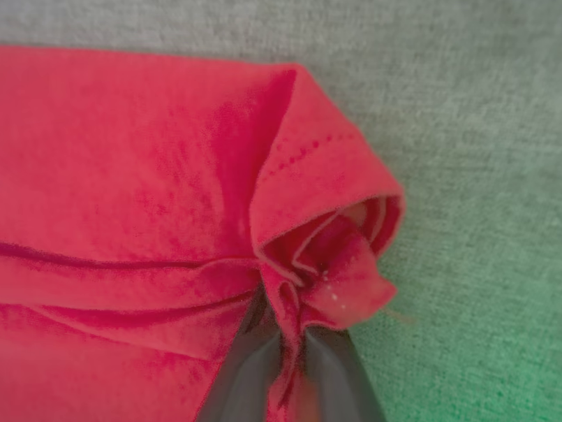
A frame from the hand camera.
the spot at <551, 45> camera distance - 0.064m
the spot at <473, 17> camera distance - 0.067m
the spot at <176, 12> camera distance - 0.085m
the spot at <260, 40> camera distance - 0.081m
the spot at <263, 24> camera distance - 0.080m
